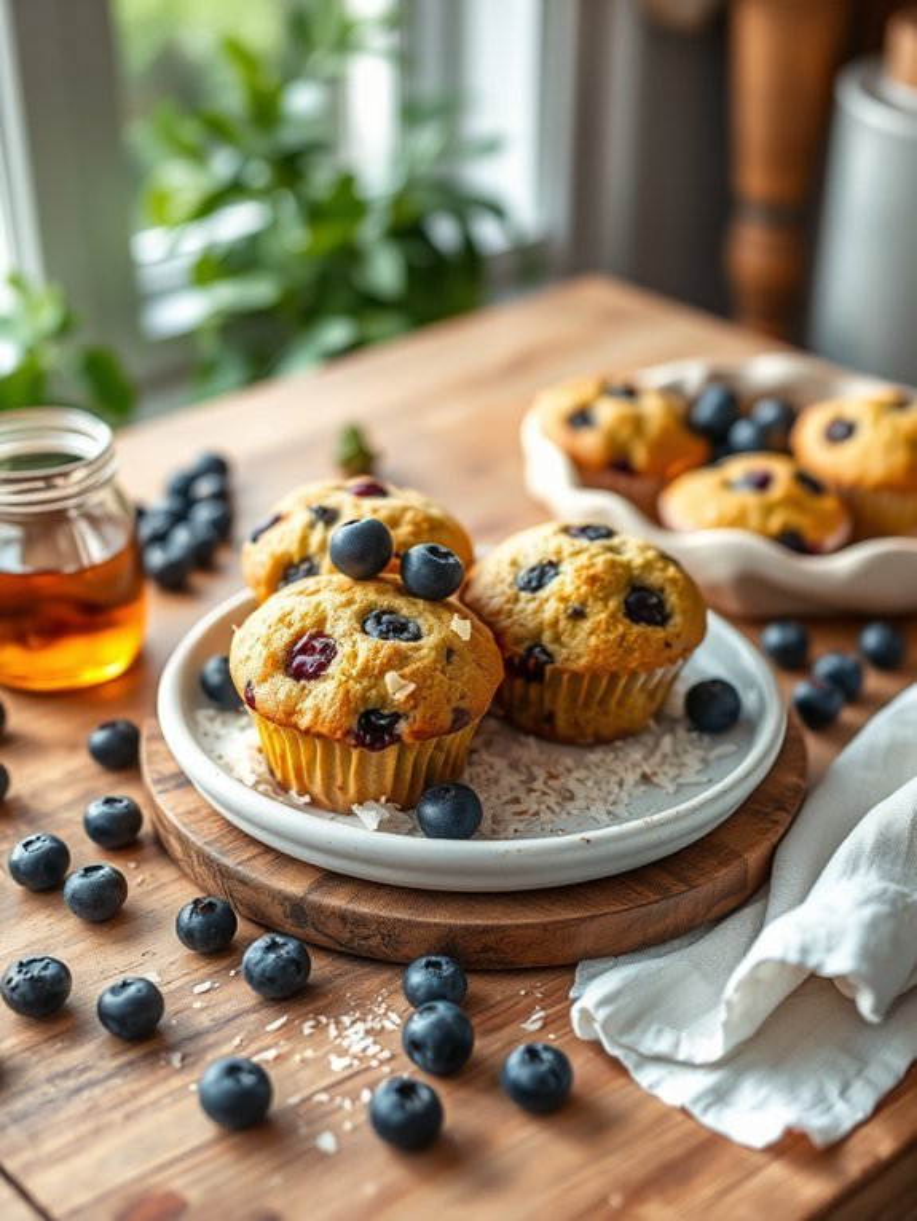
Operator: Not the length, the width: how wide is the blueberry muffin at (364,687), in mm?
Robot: approx. 71 mm
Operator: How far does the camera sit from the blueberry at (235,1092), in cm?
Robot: approx. 60 cm
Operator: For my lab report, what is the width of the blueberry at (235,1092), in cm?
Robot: approx. 2 cm
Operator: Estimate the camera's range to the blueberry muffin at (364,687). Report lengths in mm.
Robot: approx. 655 mm
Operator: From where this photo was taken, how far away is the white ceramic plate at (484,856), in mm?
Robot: approx. 647 mm
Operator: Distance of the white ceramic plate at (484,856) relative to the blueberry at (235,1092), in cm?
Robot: approx. 10 cm
